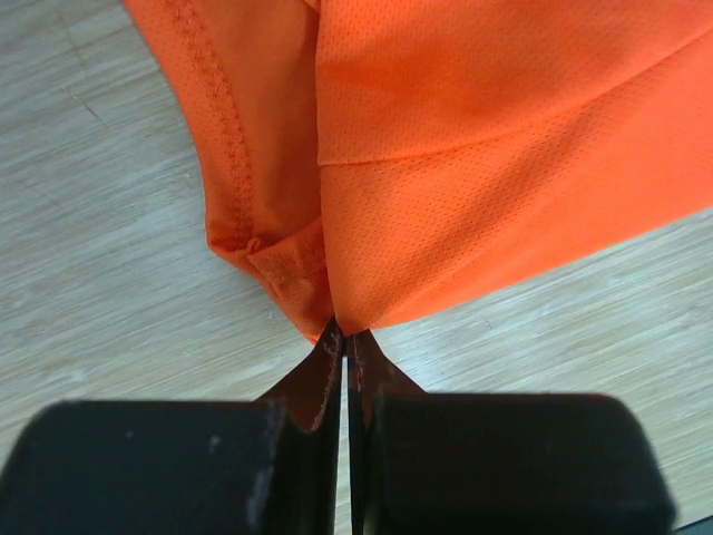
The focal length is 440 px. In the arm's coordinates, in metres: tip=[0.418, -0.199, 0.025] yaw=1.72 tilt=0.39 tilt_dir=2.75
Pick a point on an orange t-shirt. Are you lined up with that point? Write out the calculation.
Orange t-shirt: pixel (409, 156)
Where the gripper would land: (343, 310)
Gap right in the picture ~ 0.015 m
Gap up in the picture ~ 0.060 m
Picture right, in the arm's axes = (cos(yaw), sin(yaw)) = (cos(1.72), sin(1.72)) = (-0.149, 0.989)
Picture up, in the arm's axes = (-sin(yaw), cos(yaw)) = (-0.989, -0.149)
Move = gap right * picture right + gap up * picture up = 0.015 * (-0.149, 0.989) + 0.060 * (-0.989, -0.149) = (-0.062, 0.006) m
New position = tip + move = (0.418, -0.199) + (-0.062, 0.006) = (0.356, -0.193) m
Length of the move = sqrt((-0.062)**2 + 0.006**2) = 0.062 m
Lined up (within 0.02 m)? 0.062 >= 0.02, so no
